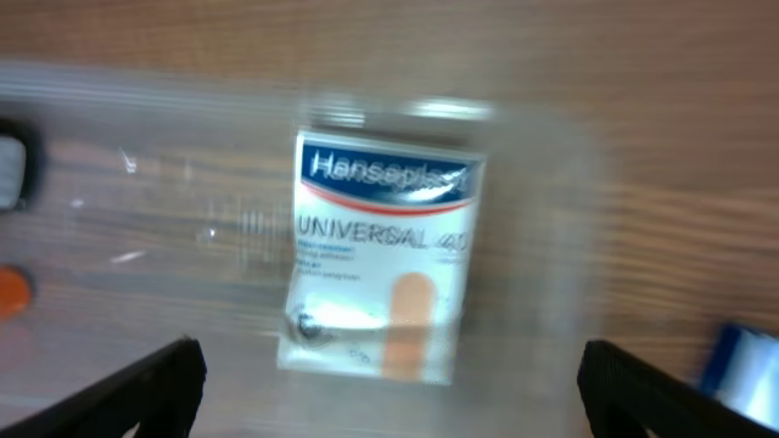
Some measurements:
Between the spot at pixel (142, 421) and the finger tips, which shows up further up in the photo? the finger tips
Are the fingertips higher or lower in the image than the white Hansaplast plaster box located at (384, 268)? lower
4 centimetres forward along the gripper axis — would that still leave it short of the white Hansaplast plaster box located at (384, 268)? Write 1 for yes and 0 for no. 1
